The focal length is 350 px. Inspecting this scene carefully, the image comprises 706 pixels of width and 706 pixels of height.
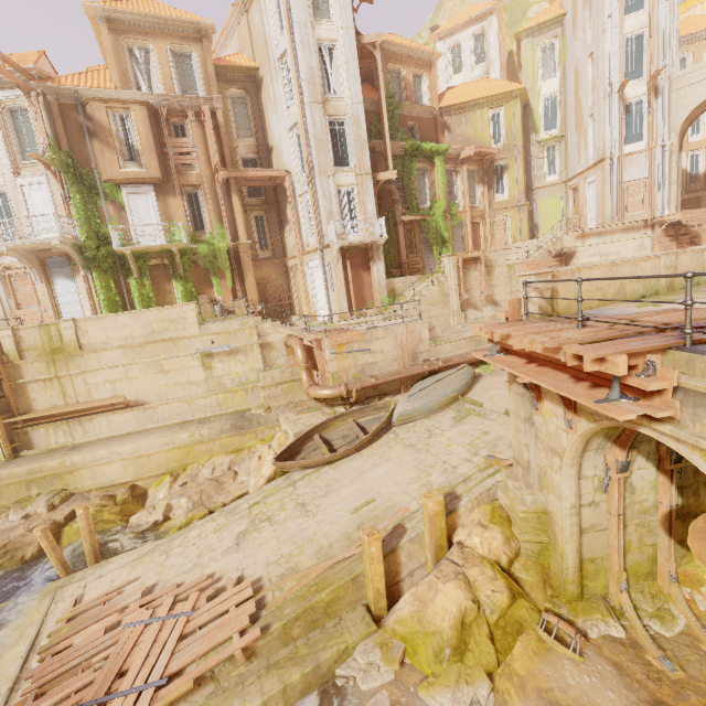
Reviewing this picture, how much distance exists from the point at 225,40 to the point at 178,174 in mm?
12599

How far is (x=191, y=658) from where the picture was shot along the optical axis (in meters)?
7.48

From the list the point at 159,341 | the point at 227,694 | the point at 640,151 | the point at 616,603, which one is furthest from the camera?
the point at 640,151

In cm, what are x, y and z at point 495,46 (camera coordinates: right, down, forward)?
(1376, -2948, 3400)

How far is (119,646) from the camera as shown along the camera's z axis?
26.9 feet

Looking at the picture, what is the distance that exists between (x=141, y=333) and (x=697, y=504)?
66.4ft

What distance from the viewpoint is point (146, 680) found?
23.9 ft

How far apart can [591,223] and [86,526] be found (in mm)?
35148

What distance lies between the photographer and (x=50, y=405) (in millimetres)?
16156

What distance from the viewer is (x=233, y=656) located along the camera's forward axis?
741 cm

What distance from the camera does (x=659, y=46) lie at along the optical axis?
22031 millimetres

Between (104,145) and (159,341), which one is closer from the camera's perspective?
(159,341)

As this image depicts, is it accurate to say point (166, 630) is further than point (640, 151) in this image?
No

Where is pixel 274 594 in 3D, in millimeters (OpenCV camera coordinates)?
(-1938, 5921, 8672)

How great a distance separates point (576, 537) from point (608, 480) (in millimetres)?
1426

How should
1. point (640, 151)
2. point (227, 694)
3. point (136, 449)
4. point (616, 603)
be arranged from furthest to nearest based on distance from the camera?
point (640, 151), point (136, 449), point (616, 603), point (227, 694)

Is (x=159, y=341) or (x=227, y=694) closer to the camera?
(x=227, y=694)

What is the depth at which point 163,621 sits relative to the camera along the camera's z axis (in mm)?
8562

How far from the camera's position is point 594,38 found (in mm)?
24312

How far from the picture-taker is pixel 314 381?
17.0 meters

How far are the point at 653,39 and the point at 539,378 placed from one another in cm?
2969

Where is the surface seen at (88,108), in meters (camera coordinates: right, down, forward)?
(-14.01, -12.96, 18.72)

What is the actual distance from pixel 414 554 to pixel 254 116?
26980mm
